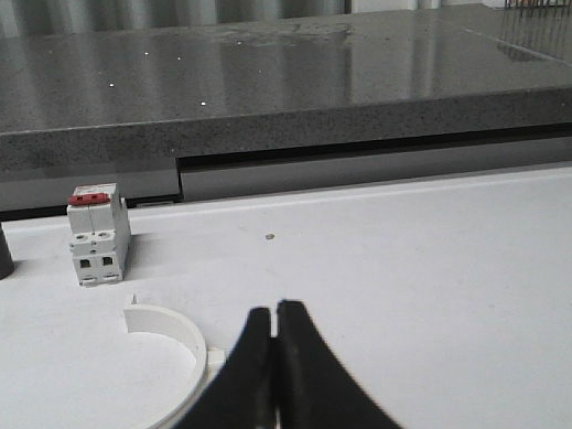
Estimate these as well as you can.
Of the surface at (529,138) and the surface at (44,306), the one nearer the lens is the surface at (44,306).
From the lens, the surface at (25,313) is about 42.6 centimetres away.
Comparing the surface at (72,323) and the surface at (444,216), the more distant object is the surface at (444,216).
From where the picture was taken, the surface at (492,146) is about 61.2 centimetres away.
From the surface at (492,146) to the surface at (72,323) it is 46.7 centimetres.
